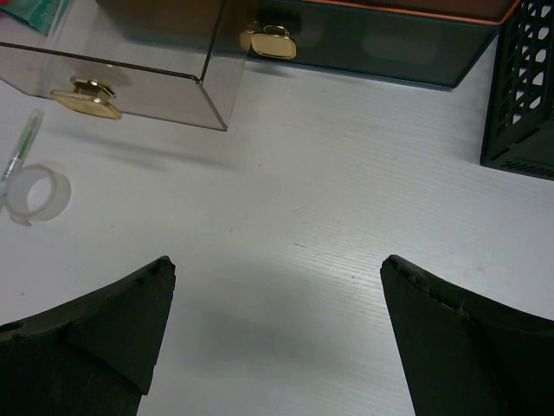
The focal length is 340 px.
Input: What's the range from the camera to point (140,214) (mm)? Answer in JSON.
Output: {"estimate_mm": 308}
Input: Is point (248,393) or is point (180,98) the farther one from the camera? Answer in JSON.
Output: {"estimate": "point (248,393)"}
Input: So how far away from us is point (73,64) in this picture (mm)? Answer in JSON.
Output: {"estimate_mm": 180}
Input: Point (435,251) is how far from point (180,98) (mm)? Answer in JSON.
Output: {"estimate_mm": 226}
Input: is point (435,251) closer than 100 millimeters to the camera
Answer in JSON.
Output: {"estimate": false}
